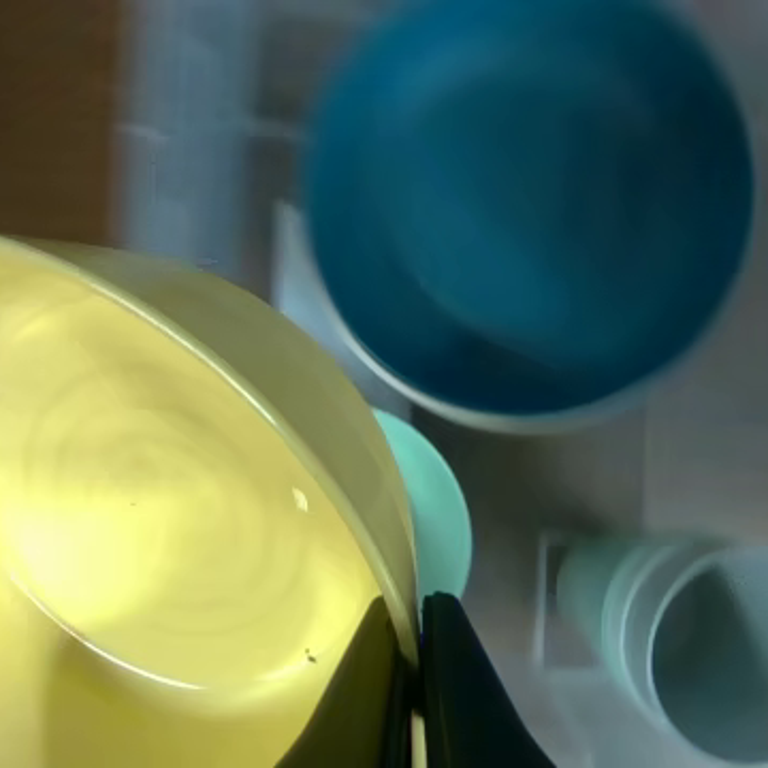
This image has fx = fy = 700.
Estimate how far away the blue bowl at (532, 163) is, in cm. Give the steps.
Physical span: about 20.6 cm
Opposite edges: (308, 210), (749, 210)
Span in the image = 749 - 308 = 441 px
Distance = focal length * physical span / span in the image = 700 * 20.6 / 441 = 32.7 cm
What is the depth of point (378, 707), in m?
0.06
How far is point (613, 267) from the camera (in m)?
0.35
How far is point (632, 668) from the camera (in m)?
0.26
